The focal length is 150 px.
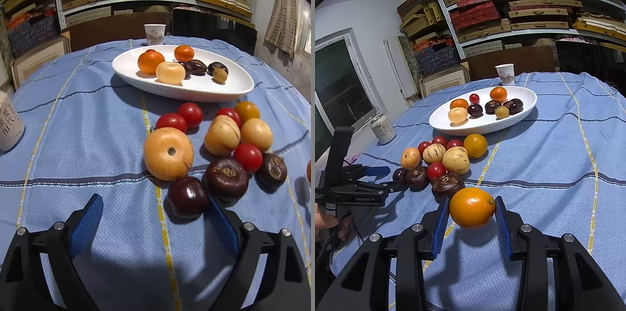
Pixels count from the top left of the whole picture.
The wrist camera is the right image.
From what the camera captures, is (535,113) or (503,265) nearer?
(503,265)

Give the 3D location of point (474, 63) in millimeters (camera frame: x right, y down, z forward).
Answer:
(31, -914, 1261)

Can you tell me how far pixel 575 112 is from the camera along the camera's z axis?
23.4cm

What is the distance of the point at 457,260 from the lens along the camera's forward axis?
0.116 m

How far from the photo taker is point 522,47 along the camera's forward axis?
3.266 ft

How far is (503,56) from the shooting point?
3.672ft

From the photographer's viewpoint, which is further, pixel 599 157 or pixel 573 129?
pixel 573 129

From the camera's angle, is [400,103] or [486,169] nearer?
[486,169]

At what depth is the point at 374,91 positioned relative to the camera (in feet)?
3.876

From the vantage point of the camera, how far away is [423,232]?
7.2 cm

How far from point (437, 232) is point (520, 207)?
0.100 m

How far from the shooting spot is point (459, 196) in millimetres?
115

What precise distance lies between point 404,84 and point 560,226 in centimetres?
182.6

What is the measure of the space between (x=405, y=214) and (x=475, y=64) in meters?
1.464

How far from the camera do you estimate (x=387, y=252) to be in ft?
0.193

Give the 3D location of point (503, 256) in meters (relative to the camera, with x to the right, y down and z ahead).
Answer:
(0.030, 0.091, 0.108)

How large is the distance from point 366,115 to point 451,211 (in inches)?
61.89
